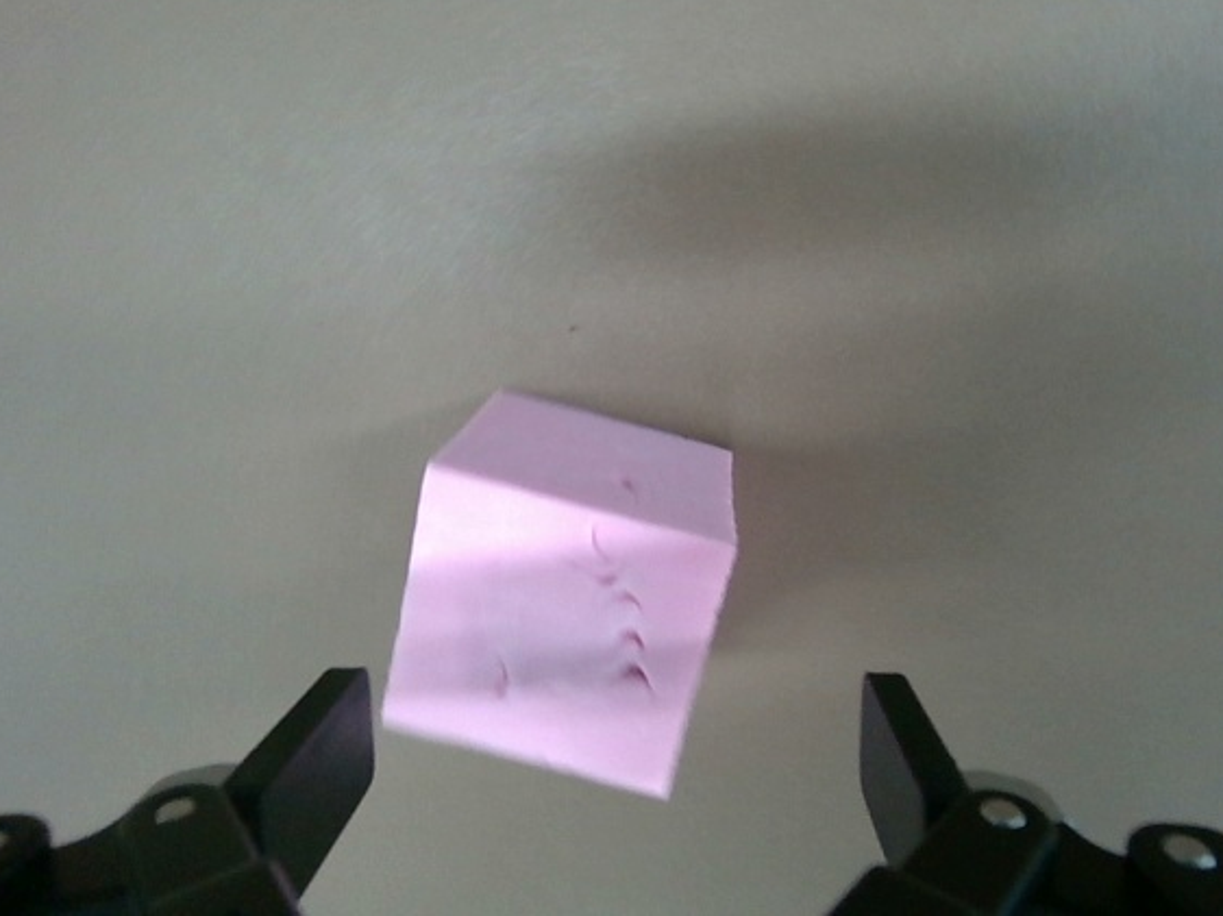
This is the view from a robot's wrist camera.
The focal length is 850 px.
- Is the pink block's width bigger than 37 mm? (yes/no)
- yes
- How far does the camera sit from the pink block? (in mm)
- roughly 167 mm
